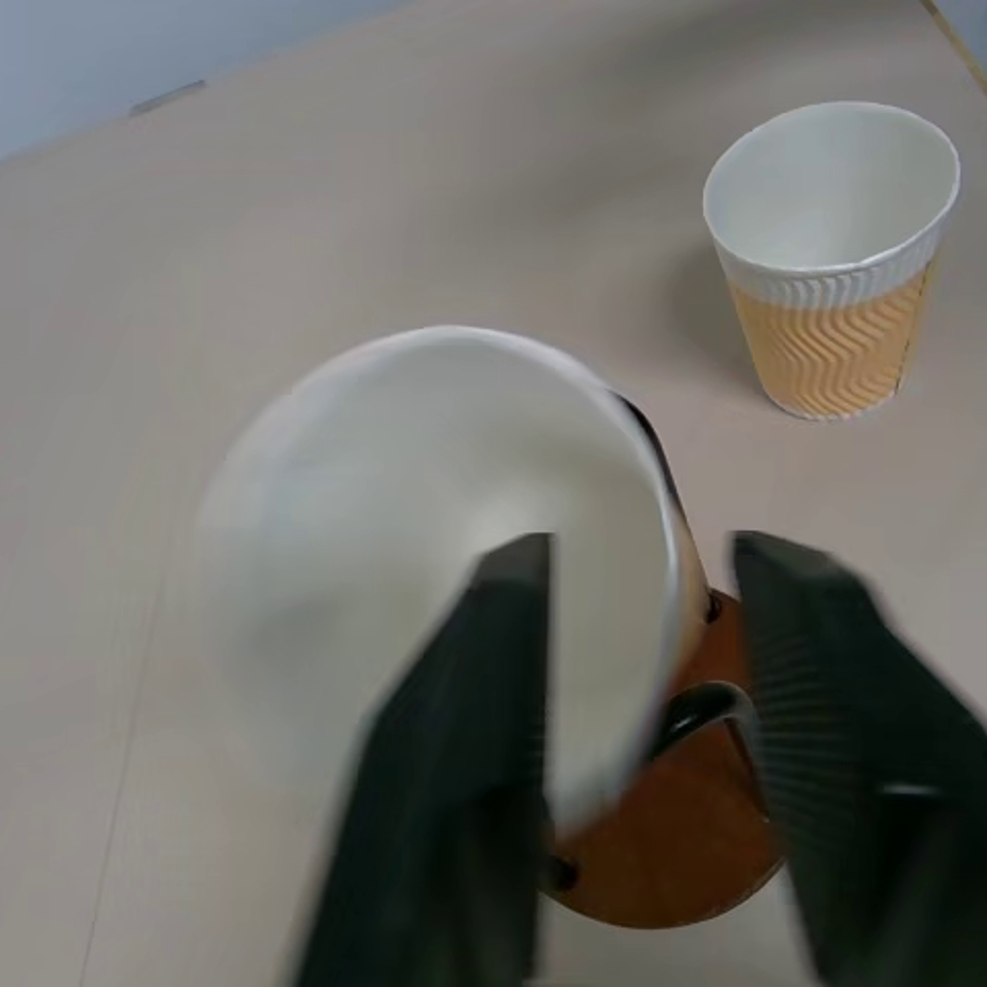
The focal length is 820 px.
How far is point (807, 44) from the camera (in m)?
0.393
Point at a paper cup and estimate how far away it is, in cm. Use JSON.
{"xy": [827, 206], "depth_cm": 26.9}
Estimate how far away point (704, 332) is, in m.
0.325
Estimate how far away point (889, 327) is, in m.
0.249
